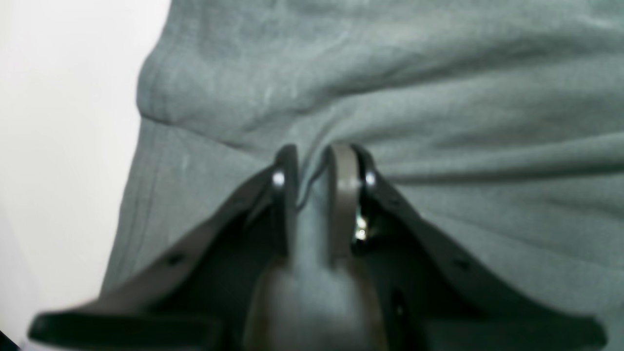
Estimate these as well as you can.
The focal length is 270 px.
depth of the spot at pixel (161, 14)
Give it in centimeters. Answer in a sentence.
In camera coordinates, the spot at pixel (161, 14) has a depth of 11.9 cm.

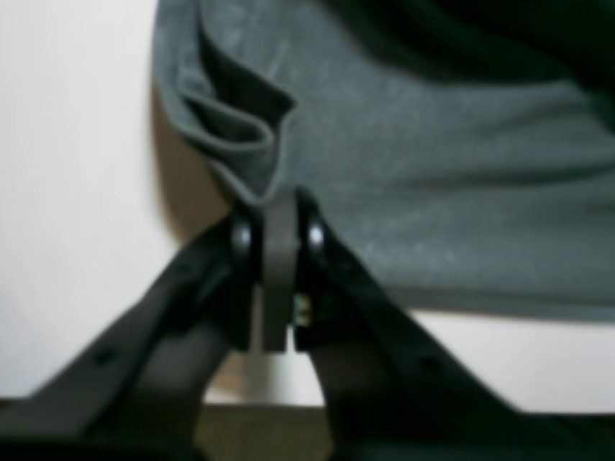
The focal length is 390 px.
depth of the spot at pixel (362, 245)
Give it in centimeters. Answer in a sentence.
In camera coordinates, the spot at pixel (362, 245) has a depth of 13.2 cm.

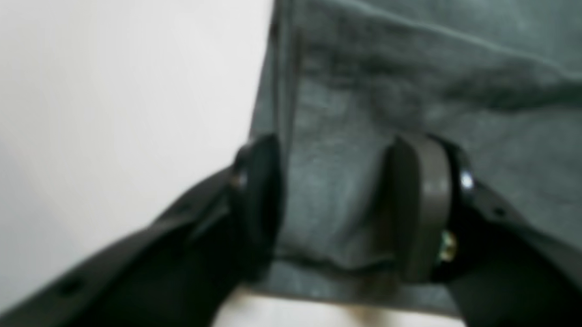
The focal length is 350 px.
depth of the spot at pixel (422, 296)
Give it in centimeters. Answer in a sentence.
In camera coordinates, the spot at pixel (422, 296) has a depth of 12.4 cm.

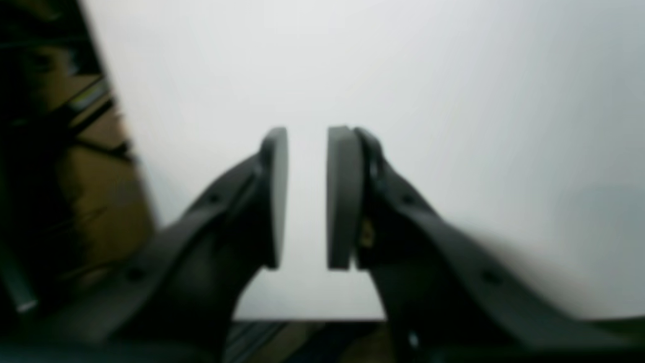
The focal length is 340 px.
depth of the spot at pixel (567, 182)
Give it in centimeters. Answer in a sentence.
In camera coordinates, the spot at pixel (567, 182) has a depth of 15.0 cm.

